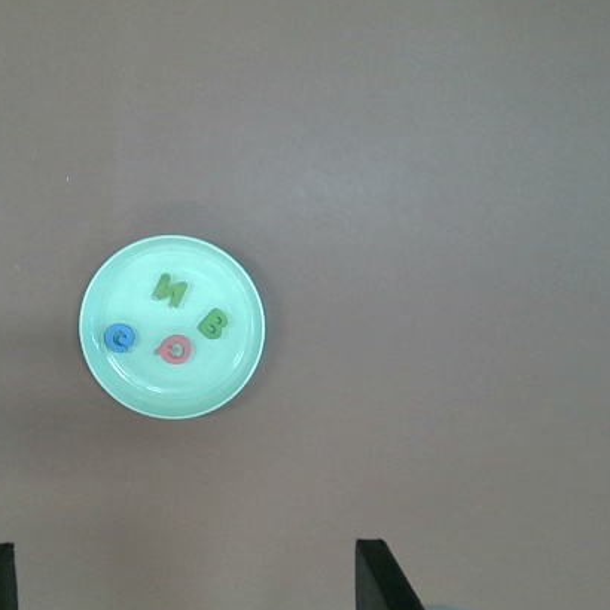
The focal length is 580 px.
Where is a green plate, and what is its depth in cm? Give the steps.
Location: (171, 325)
Edges: (79, 327), (264, 327)
Span in pixels = 264 - 79 = 185 px
True span ~ 19.9 cm
Depth = focal length * true span / span in pixels = 580 * 19.9 / 185 = 62.4 cm
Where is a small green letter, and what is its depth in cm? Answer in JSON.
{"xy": [212, 328], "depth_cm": 63.7}
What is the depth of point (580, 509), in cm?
67.1
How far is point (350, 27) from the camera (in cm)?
58.9
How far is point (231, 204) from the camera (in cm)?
61.9
